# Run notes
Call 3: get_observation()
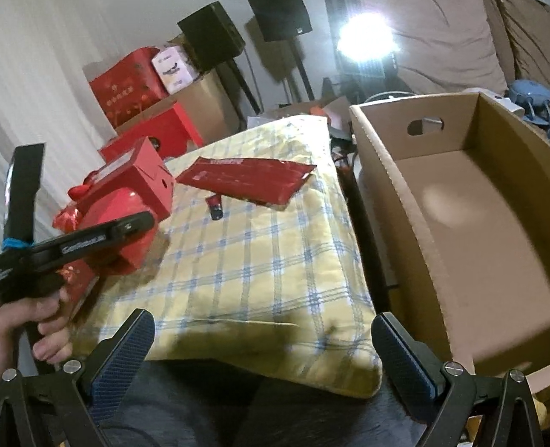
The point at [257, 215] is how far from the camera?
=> 29.3 centimeters
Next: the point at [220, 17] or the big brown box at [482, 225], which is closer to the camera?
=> the big brown box at [482, 225]
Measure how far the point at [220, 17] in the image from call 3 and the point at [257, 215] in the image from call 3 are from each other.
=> 78.5 centimeters
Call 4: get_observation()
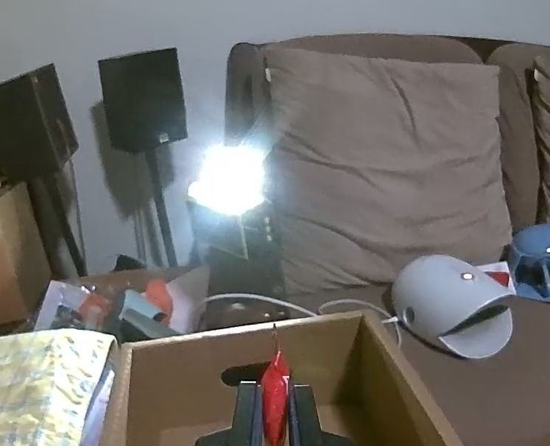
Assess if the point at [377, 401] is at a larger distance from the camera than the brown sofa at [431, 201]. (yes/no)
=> no
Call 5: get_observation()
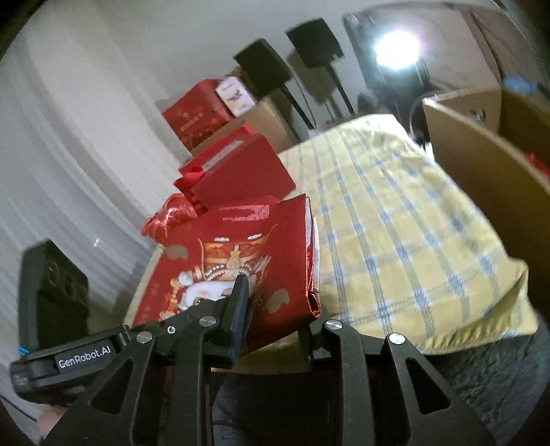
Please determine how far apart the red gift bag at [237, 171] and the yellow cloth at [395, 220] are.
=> 19.4 centimeters
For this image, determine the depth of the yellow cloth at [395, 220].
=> 17.7 centimeters
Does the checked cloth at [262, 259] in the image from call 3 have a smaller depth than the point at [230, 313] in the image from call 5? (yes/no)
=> no
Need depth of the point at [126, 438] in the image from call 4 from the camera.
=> 30.9 centimeters
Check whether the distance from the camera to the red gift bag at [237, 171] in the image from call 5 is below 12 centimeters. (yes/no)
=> no
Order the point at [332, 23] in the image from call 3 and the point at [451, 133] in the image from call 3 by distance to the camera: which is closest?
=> the point at [451, 133] in the image from call 3
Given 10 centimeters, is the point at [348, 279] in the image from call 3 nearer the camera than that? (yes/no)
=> no
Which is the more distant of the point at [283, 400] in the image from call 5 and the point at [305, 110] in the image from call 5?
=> the point at [305, 110] in the image from call 5
